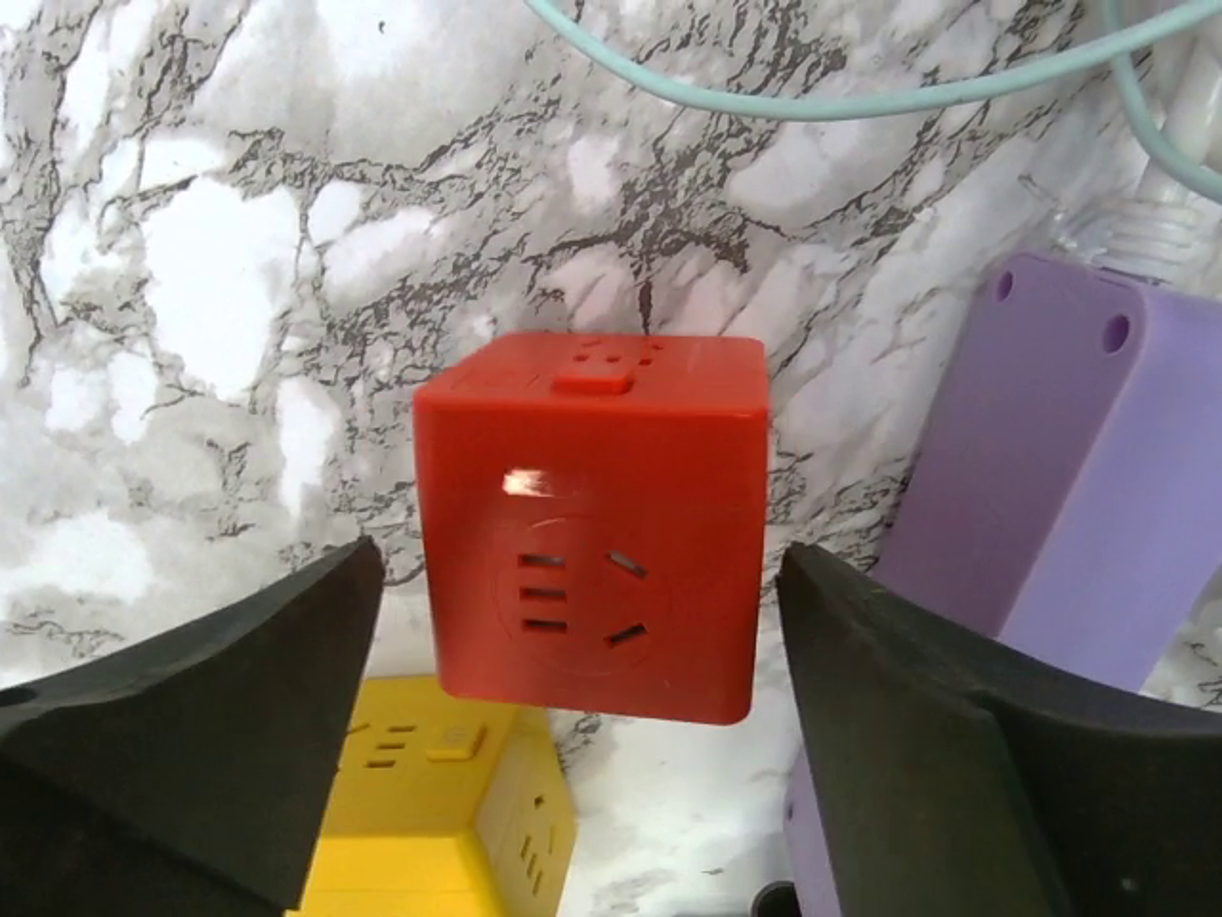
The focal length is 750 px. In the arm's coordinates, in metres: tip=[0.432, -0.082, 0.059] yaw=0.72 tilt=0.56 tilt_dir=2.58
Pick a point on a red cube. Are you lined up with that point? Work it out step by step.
Red cube: pixel (592, 467)
Going straight down, the gripper lands at: (584, 561)
Gap right in the picture ≈ 0.007 m
Gap up in the picture ≈ 0.027 m
Picture right, in the arm's axes = (cos(yaw), sin(yaw)) = (cos(0.72), sin(0.72)) = (0.752, 0.659)
Picture up, in the arm's axes = (-sin(yaw), cos(yaw)) = (-0.659, 0.752)
Move = gap right * picture right + gap up * picture up = 0.007 * (0.752, 0.659) + 0.027 * (-0.659, 0.752) = (-0.013, 0.025) m
New position = tip + move = (0.432, -0.082) + (-0.013, 0.025) = (0.419, -0.057) m
Length of the move = sqrt((-0.013)^2 + 0.025^2) = 0.028 m
Lined up (within 0.02 m)? 0.028 >= 0.02, so no
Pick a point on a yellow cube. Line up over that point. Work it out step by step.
Yellow cube: pixel (447, 822)
Going straight down, the gripper lands at: (584, 561)
Gap right in the picture ≈ -0.029 m
Gap up in the picture ≈ -0.061 m
Picture right, in the arm's axes = (cos(yaw), sin(yaw)) = (cos(0.72), sin(0.72)) = (0.752, 0.659)
Picture up, in the arm's axes = (-sin(yaw), cos(yaw)) = (-0.659, 0.752)
Move = gap right * picture right + gap up * picture up = -0.029 * (0.752, 0.659) + (-0.061) * (-0.659, 0.752) = (0.018, -0.065) m
New position = tip + move = (0.432, -0.082) + (0.018, -0.065) = (0.450, -0.147) m
Length of the move = sqrt(0.018^2 + (-0.065)^2) = 0.067 m
Lined up to begin with (within 0.02 m)? 0.067 >= 0.02, so no
